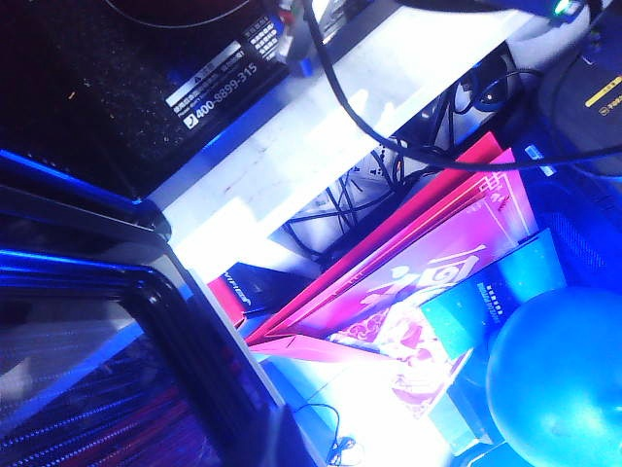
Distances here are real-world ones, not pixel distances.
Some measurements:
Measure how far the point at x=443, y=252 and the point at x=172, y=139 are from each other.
Straight line: 412 mm.
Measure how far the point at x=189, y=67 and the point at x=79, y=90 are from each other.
Straight line: 81 mm.
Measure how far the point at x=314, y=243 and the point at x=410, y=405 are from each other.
Straight line: 350 mm.
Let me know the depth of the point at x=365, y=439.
The camera is 871 mm from the point at x=365, y=439.
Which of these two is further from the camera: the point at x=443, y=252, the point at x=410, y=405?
The point at x=410, y=405, it's more distant.
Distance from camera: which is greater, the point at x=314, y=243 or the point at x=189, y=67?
The point at x=314, y=243 is the more distant one.
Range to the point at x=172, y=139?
It's roughly 294 mm from the lens.
